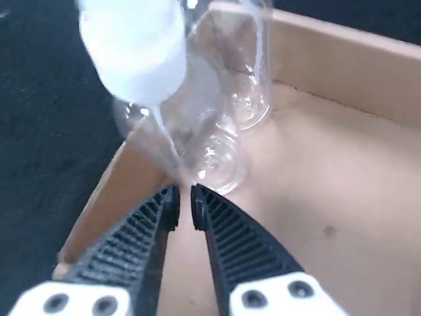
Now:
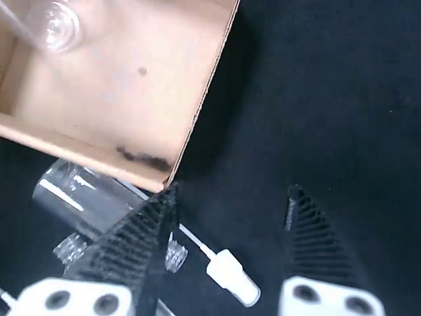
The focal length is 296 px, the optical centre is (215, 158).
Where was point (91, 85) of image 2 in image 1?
hidden
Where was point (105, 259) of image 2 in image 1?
on the gripper
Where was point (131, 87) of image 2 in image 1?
[311, 251]
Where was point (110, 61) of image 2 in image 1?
[281, 211]
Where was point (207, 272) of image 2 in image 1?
out of view
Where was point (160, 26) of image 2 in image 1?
[355, 165]
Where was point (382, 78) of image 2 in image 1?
out of view
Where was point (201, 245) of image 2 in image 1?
out of view
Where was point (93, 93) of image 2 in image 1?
hidden
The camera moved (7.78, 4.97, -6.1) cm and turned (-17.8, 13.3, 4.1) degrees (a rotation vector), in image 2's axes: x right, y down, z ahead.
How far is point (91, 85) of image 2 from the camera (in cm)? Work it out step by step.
Same point in image 1: hidden, so can't triangulate
Depth by eye ≈ 22.7 cm
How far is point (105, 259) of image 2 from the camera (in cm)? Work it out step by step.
Same point in image 1: it moves with the camera, so can't triangulate
Depth by eye ≈ 8.9 cm
